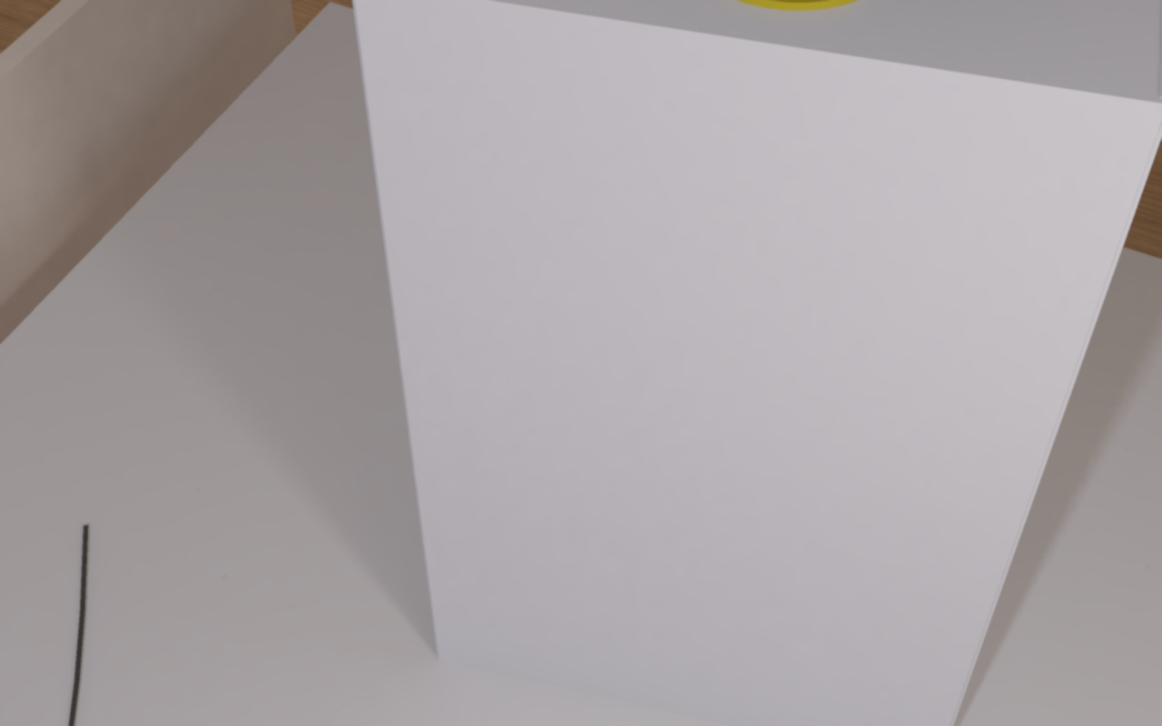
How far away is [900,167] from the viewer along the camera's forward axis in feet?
2.207

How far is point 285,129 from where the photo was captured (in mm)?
1431

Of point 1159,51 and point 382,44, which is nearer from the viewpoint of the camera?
point 1159,51

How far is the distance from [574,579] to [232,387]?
0.391 meters

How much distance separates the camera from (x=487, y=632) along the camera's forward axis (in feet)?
3.403

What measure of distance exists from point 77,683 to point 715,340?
53.5cm

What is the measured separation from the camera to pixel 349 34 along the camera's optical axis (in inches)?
59.83

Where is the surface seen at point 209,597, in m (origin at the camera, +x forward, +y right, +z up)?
(1.112, -0.255, -0.161)

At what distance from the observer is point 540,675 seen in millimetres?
1061

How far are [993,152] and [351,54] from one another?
3.105ft

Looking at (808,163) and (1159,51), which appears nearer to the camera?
(1159,51)

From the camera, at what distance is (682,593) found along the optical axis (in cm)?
94.8

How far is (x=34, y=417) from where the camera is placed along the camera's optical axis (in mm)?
1216

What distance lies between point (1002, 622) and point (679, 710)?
232 mm

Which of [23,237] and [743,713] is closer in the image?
[743,713]

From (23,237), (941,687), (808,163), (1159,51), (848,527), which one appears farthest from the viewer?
(23,237)

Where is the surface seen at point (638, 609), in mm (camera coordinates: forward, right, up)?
(973, 35, -148)

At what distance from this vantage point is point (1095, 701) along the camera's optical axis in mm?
1060

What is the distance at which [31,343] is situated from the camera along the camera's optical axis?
4.151 ft

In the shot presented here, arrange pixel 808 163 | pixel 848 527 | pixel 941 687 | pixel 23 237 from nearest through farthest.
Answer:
pixel 808 163, pixel 848 527, pixel 941 687, pixel 23 237

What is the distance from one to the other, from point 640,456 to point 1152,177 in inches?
70.51

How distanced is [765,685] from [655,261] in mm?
361

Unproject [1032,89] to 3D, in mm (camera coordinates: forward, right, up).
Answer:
(628, 175, 106)
